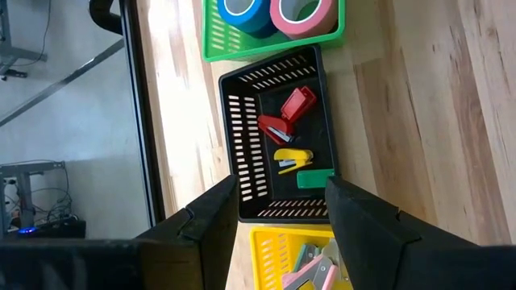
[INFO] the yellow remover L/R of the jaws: right
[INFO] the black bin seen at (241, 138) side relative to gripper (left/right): left
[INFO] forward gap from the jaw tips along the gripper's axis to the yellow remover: 15.5 cm
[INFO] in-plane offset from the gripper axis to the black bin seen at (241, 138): 3.1 cm left and 3.3 cm down
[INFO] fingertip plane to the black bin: 17.5 cm
